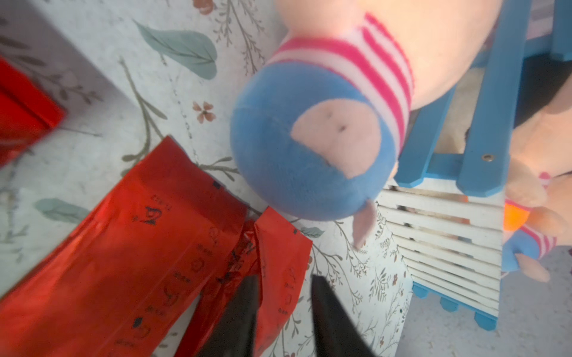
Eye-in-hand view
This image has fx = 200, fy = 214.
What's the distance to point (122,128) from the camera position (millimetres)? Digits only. 81
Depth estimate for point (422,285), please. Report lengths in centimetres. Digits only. 33.4
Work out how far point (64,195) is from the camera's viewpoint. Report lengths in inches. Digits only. 2.8
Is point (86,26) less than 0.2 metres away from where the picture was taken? yes
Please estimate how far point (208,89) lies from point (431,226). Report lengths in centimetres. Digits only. 23.2
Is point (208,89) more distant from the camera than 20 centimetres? no
